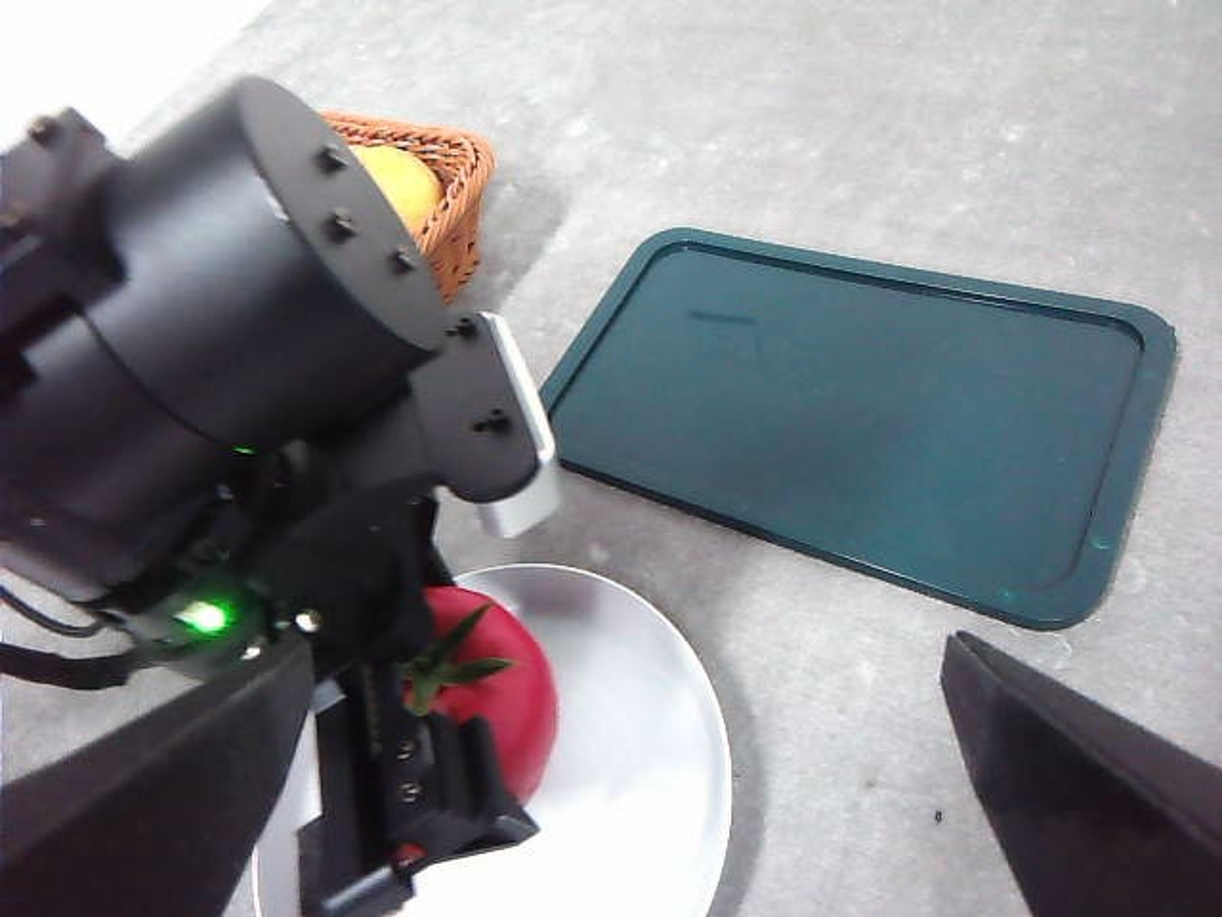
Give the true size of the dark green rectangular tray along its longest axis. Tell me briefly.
The physical length of the dark green rectangular tray comes to roughly 26.7 cm.
